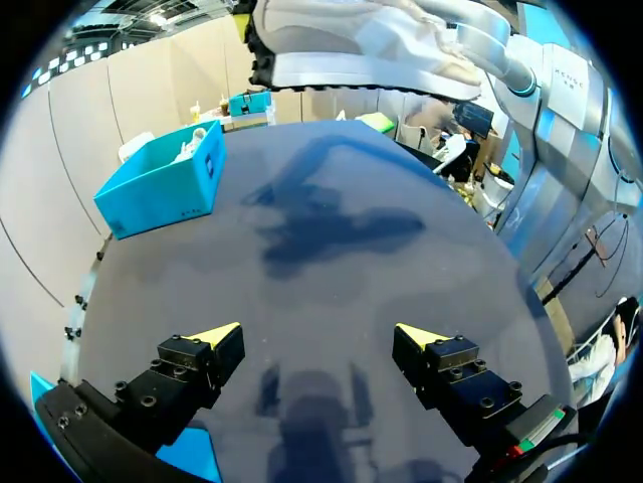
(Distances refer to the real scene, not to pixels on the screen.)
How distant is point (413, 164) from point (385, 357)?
1.954ft

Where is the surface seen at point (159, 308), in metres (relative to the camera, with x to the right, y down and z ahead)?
(-0.262, 0.101, 0.265)

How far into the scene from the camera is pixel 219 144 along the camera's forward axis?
546mm

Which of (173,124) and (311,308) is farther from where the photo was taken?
(173,124)

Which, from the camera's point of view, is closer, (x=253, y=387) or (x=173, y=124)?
(x=253, y=387)

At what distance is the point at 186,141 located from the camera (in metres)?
0.567

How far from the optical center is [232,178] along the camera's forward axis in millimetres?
526

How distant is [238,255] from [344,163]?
40.5 centimetres

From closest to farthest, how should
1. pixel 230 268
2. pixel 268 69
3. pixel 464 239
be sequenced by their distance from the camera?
pixel 268 69, pixel 230 268, pixel 464 239

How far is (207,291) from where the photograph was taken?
0.295 metres

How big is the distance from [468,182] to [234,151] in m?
2.641

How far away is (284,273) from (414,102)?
6.973 feet

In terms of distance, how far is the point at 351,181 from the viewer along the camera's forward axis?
509 millimetres

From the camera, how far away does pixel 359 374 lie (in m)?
0.221

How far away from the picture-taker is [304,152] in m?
0.633

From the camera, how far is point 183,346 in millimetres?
61

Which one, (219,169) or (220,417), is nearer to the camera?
(220,417)

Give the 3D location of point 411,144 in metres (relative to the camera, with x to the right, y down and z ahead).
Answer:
(0.862, -0.956, 1.692)

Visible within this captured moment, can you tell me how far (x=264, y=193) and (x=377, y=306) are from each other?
0.348 meters

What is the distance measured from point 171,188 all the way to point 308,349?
39.1cm

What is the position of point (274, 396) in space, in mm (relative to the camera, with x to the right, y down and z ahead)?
(-52, 176, 200)

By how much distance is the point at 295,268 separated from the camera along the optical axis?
33.1 cm

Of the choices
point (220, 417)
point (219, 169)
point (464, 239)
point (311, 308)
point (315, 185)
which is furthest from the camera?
point (219, 169)
